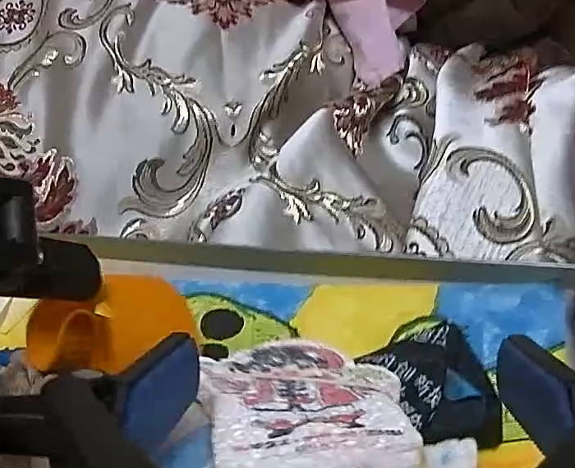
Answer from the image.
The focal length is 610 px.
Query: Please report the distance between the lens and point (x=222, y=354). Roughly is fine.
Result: Roughly 31 cm
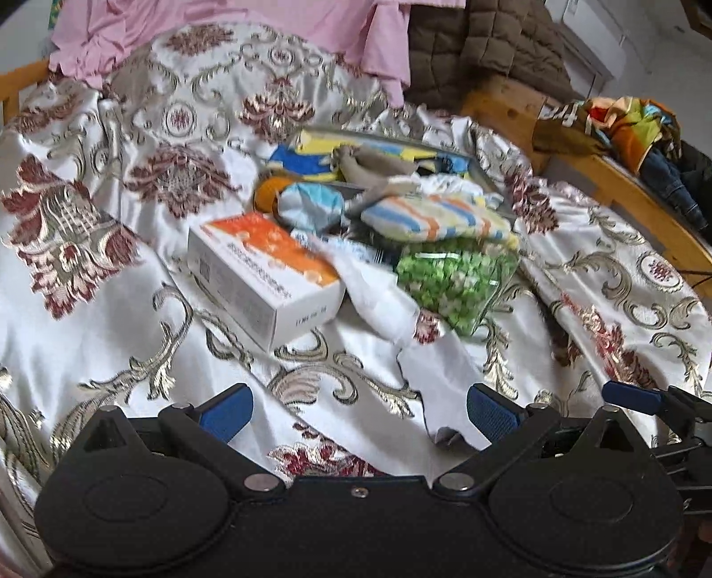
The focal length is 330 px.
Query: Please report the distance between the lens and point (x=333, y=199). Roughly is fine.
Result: Roughly 33 cm
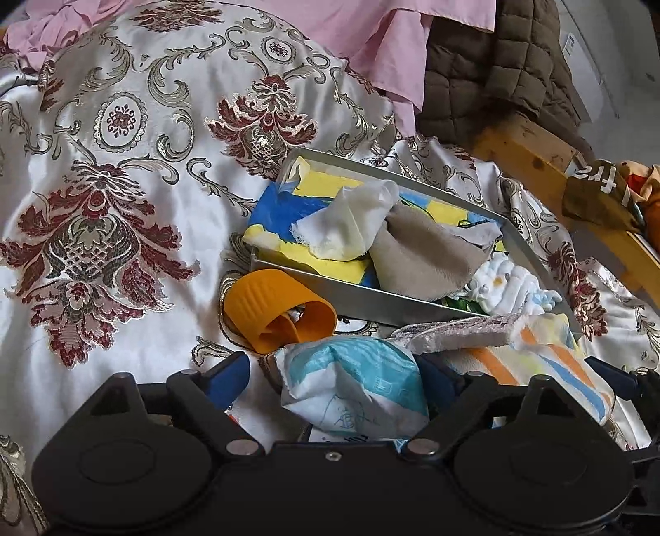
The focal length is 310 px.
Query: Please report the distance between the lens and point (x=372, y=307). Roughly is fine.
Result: Roughly 22 cm
